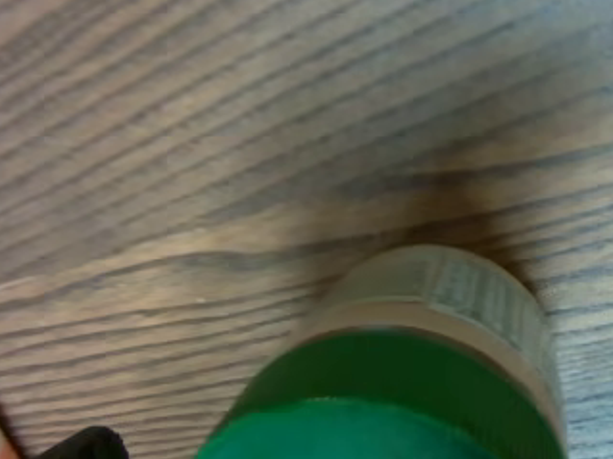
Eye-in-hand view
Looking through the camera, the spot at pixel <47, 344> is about 21.1 centimetres away.
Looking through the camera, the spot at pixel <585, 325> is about 15.4 centimetres away.
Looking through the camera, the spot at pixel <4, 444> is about 22.1 centimetres away.
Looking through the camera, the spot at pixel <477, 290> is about 12.8 centimetres away.
